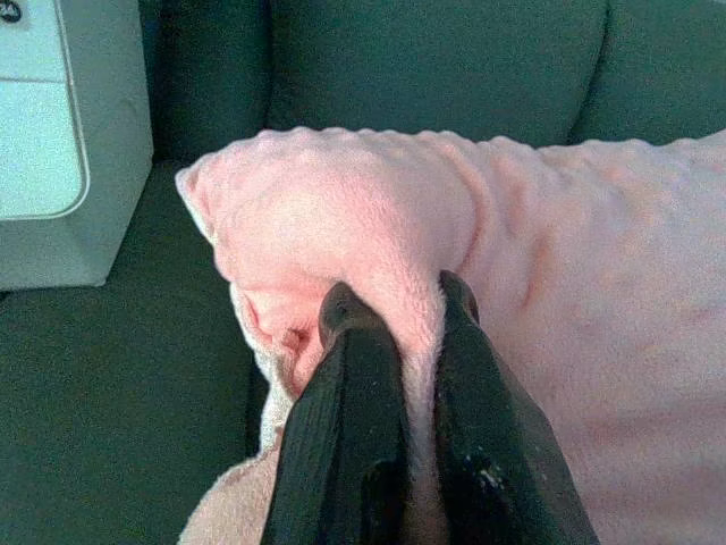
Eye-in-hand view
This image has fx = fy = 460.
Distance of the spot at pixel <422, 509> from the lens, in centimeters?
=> About 6.3 centimeters
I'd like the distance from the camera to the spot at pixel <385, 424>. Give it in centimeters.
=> About 6.1 centimeters
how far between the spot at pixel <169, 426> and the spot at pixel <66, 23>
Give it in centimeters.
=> About 28.2 centimeters
